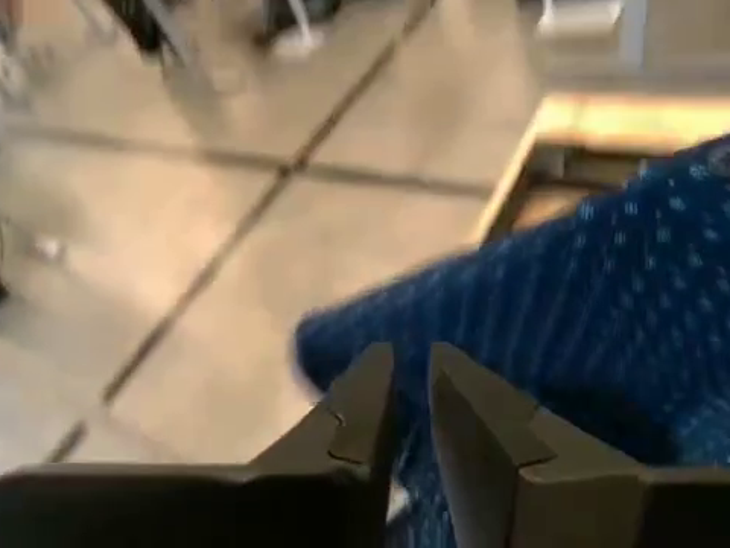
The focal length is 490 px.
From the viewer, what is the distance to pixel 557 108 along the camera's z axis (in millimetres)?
695

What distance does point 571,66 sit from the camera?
7.270 ft

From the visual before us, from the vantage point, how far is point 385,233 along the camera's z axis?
192.4 centimetres

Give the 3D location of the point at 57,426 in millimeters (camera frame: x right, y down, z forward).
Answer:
(-1179, 585, 1851)

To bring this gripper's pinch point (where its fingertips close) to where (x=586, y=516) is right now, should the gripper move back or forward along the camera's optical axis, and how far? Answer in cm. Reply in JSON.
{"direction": "back", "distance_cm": 6.6}

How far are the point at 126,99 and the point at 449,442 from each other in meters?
4.390

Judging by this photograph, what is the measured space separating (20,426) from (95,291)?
2.212 feet

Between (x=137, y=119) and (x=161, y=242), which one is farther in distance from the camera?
(x=137, y=119)

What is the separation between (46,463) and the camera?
175.0 cm

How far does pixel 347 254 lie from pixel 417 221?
0.299 metres

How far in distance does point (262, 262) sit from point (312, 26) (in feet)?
7.288

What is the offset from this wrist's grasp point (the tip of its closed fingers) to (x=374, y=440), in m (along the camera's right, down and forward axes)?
(-0.008, 0.001, -0.046)

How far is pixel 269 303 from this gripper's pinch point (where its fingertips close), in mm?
1817

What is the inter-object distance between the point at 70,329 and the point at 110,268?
35.6cm

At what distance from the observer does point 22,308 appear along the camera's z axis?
2.469 metres

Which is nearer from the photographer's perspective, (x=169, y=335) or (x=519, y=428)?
(x=519, y=428)

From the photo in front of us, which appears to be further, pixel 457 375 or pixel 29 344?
pixel 29 344

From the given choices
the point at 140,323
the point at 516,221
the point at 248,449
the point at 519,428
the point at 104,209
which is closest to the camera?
the point at 519,428

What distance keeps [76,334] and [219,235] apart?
77.0 cm

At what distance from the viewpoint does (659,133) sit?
1.970ft

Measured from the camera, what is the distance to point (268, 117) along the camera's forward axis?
9.378ft

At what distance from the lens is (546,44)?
238.1 centimetres

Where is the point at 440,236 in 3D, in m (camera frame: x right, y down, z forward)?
(0.276, -0.137, 1.817)

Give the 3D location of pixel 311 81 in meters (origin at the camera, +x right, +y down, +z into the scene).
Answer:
(-0.325, -1.157, 2.961)

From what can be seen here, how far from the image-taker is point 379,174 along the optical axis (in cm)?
217.0

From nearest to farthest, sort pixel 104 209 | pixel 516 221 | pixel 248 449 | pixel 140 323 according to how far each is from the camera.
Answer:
pixel 516 221 < pixel 248 449 < pixel 140 323 < pixel 104 209

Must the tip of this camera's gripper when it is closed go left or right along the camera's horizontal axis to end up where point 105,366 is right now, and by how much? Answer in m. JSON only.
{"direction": "left", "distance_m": 1.065}
